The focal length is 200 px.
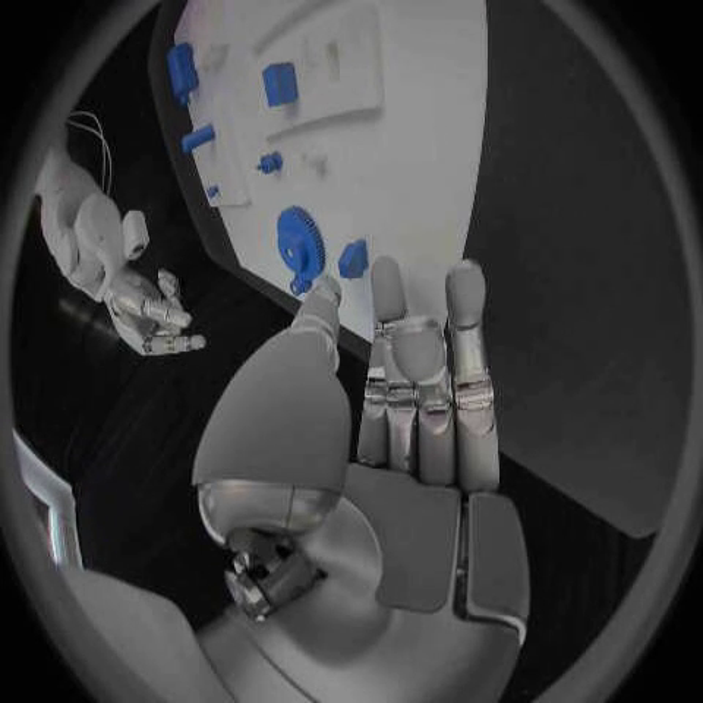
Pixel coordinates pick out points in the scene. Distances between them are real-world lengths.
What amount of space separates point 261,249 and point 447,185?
0.260 metres

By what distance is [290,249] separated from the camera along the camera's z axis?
177 millimetres

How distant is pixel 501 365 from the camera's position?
5.19 inches

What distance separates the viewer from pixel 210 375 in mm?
773

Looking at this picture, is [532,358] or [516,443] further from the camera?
[516,443]

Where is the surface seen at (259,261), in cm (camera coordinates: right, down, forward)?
(-15.4, -11.6, 29.0)

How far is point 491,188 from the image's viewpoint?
0.075m

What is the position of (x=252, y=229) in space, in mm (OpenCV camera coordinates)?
(-145, -137, 240)

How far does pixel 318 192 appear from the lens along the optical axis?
139mm

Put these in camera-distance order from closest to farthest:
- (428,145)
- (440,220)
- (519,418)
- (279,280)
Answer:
1. (428,145)
2. (440,220)
3. (519,418)
4. (279,280)

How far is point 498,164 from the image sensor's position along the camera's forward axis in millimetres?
66

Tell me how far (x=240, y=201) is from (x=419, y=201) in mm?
216

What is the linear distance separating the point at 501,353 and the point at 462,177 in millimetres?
103

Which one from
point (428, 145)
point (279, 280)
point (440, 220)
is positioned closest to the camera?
point (428, 145)

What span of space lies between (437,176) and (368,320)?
0.415 feet

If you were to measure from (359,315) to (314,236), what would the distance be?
0.254 ft

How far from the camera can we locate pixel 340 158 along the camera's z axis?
11.1 centimetres

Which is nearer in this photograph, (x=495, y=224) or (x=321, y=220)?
(x=495, y=224)

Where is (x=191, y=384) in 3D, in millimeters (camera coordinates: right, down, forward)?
(-781, 130, 754)

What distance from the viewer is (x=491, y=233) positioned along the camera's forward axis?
90 mm

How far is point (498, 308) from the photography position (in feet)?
0.365

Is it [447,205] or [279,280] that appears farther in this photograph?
[279,280]

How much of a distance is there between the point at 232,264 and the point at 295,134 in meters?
0.399
